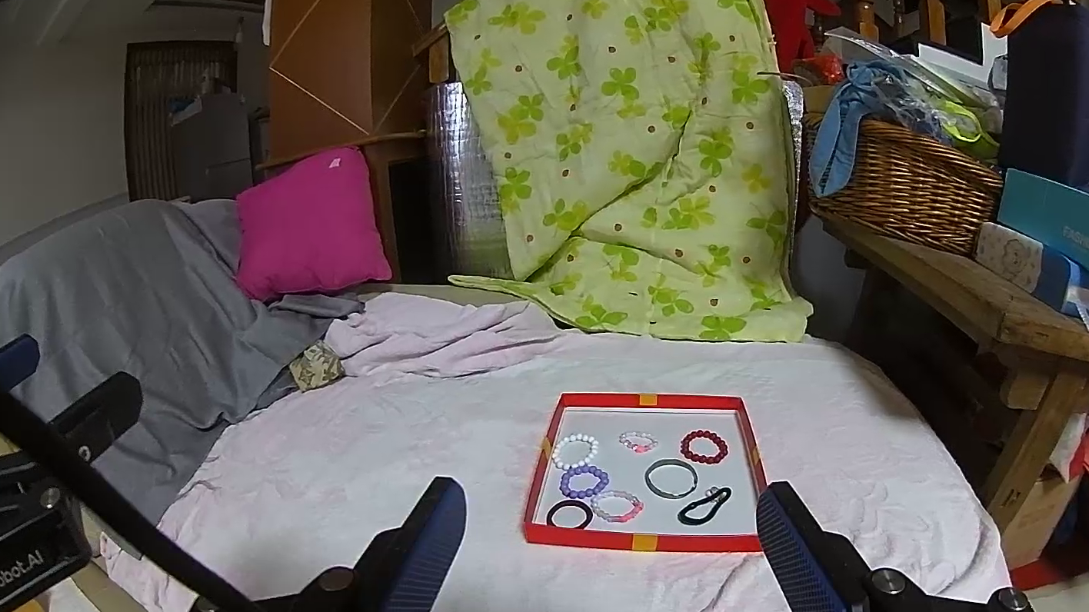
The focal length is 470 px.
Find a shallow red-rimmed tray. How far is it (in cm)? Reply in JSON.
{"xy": [605, 417], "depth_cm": 67.3}
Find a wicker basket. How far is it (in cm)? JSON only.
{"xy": [913, 187], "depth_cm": 68.8}
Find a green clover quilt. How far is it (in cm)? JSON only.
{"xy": [614, 59], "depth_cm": 98.1}
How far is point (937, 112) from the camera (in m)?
0.585
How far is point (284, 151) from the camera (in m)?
0.986
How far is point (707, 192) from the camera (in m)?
1.109
